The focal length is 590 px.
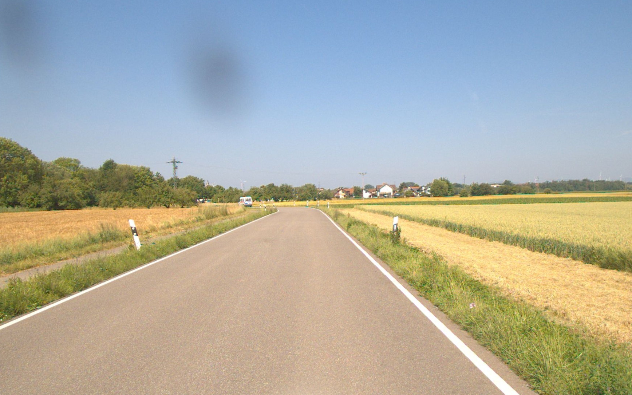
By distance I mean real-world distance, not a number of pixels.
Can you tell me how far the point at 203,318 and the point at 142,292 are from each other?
2.83m

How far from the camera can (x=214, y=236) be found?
26.1 m

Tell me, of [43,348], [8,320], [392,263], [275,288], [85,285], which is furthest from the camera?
[392,263]

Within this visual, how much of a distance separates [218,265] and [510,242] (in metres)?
14.8

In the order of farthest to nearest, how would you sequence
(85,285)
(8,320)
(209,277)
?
1. (209,277)
2. (85,285)
3. (8,320)

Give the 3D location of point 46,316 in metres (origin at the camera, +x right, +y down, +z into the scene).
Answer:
(-3.79, 1.59, 8.35)

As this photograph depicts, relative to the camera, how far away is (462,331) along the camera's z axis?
680 centimetres

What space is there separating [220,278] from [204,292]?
1.82 meters

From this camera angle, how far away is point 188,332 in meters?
6.81

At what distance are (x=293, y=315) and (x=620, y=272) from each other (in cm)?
1082

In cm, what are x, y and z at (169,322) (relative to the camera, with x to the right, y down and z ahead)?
(-188, 152, 755)

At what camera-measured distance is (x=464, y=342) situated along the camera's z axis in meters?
6.31

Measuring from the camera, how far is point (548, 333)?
5715mm

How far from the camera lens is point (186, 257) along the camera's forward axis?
16.4 metres

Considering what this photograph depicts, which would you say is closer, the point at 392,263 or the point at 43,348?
the point at 43,348

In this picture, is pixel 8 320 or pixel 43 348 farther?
pixel 8 320

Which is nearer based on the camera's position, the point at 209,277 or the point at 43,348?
the point at 43,348

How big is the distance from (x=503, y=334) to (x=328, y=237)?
16416 mm

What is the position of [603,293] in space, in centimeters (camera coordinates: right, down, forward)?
(560, 179, 1136)

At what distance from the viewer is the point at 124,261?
13991 mm

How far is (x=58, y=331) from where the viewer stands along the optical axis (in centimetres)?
732

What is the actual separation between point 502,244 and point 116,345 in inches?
803

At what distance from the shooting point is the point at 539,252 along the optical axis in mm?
20447
